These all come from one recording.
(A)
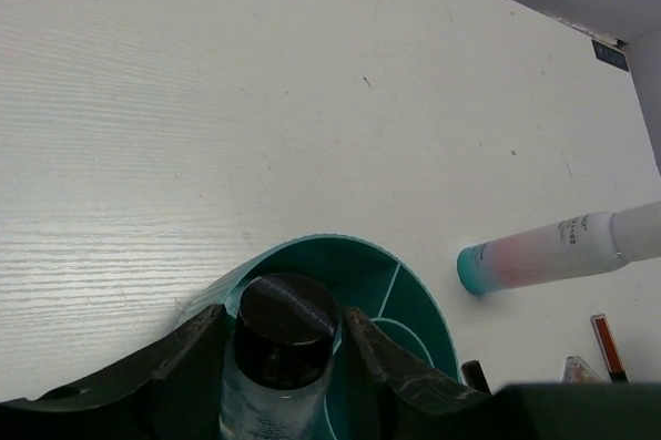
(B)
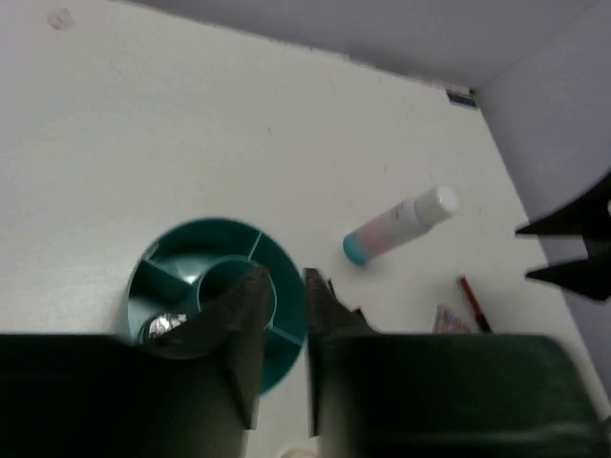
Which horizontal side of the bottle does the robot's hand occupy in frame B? left
